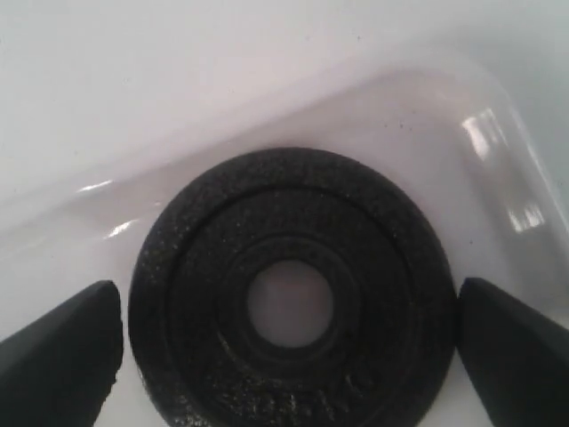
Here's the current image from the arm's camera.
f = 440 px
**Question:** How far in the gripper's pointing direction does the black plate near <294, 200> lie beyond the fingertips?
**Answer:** Around 1.4 centimeters forward.

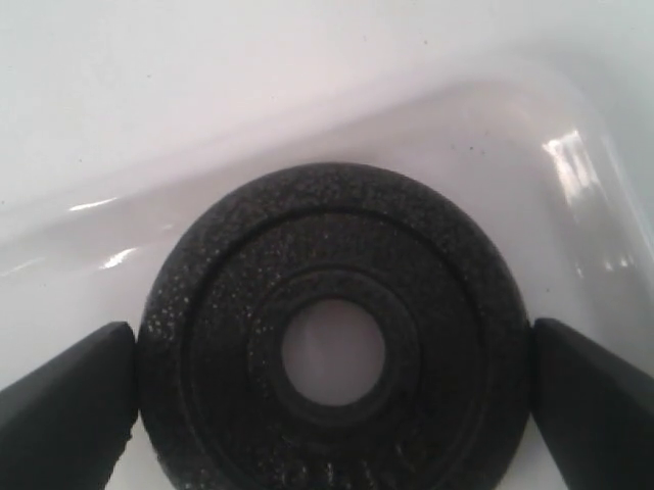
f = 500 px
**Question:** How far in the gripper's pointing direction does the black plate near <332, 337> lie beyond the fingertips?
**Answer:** Around 1.0 centimeters forward.

